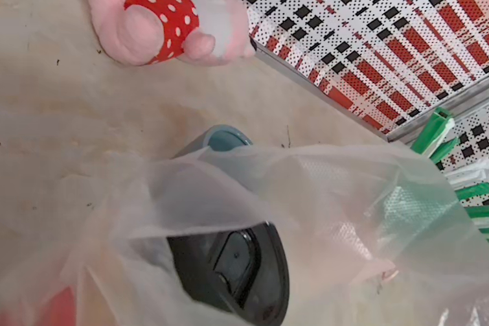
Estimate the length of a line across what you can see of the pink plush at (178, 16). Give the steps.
Real size ~ 16.3 cm
Edge pixels: (91, 15), (247, 17)
Size in the image = sqrt((247 - 91)**2 + (17 - 15)**2) = 156 px
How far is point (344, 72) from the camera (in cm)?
82.4
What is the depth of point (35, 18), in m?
0.387
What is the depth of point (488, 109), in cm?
88.0
